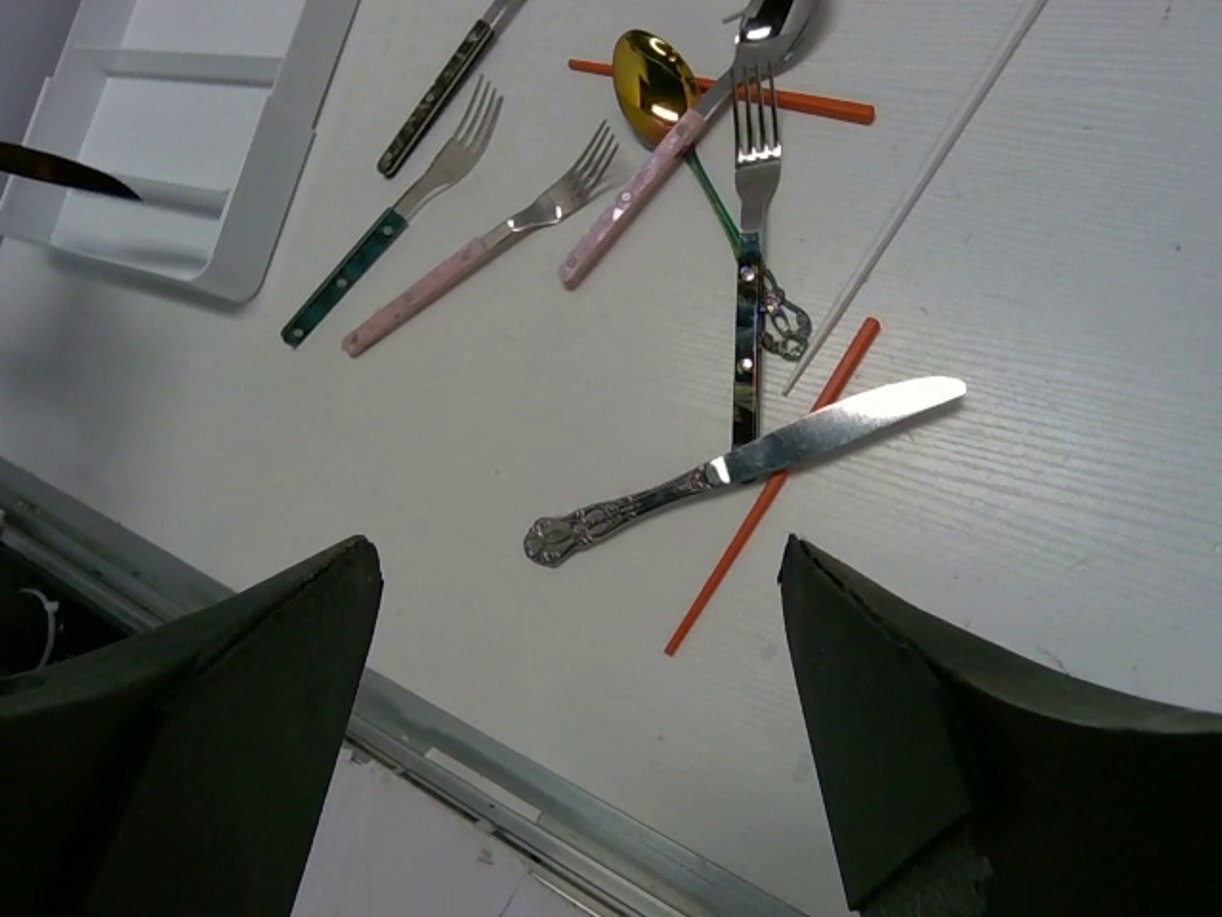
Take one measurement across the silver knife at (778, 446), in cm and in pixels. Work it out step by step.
Physical size ≈ 22.7 cm
Edge pixels: (525, 551), (946, 377)
Size in pixels = √((946 − 525)² + (551 − 377)²) = 456 px
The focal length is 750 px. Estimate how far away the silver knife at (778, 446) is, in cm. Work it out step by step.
Distance = focal length × physical size / size in pixels = 750 × 22.7 / 456 = 37.3 cm
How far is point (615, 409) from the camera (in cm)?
40.3
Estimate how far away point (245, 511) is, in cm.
49.8
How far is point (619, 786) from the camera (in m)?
0.37
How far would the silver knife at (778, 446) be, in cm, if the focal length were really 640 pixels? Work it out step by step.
Distance = focal length × physical size / size in pixels = 640 × 22.7 / 456 = 31.9 cm
